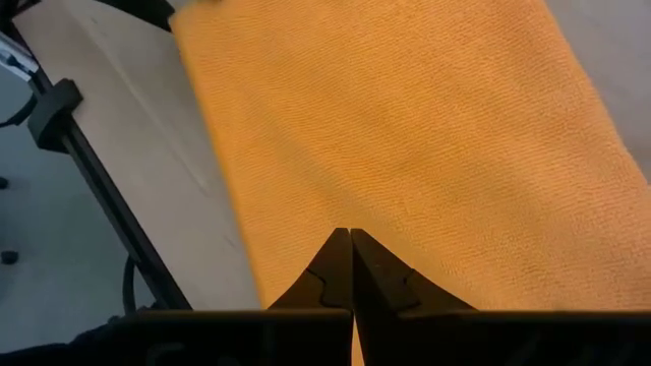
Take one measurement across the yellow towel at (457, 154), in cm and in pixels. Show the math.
True size ≈ 21.5 cm
Endpoints: (217, 154), (629, 154)
Apparent size = 629 - 217 = 412 px
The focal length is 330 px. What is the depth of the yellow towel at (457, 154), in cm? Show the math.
Distance = focal length · true size / apparent size = 330 · 21.5 / 412 = 17.2 cm
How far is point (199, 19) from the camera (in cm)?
21.5
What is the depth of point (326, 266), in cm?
7.7
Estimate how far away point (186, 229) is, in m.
0.222
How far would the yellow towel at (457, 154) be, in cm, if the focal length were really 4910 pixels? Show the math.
Distance = focal length · true size / apparent size = 4910 · 21.5 / 412 = 256.2 cm
